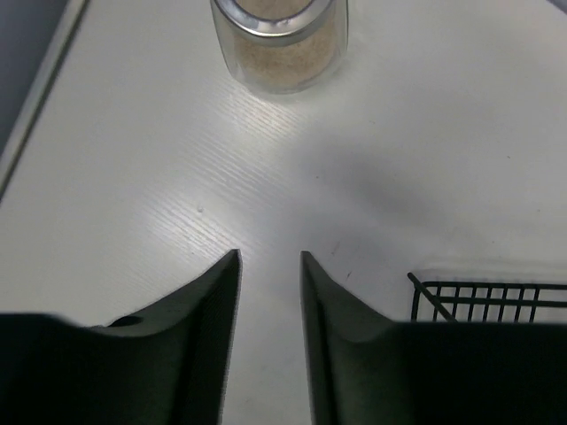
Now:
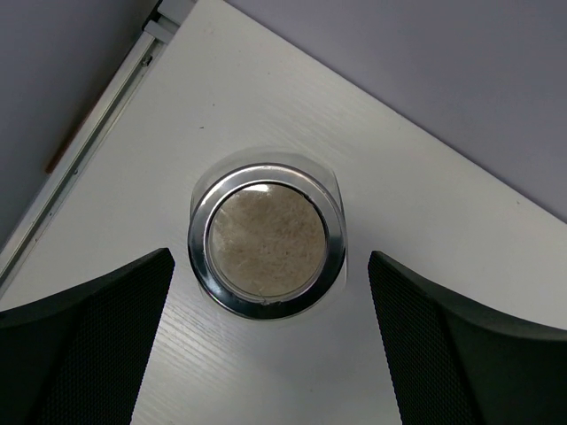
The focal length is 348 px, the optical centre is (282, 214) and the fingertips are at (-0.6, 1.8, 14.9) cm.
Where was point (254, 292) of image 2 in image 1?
[265, 15]
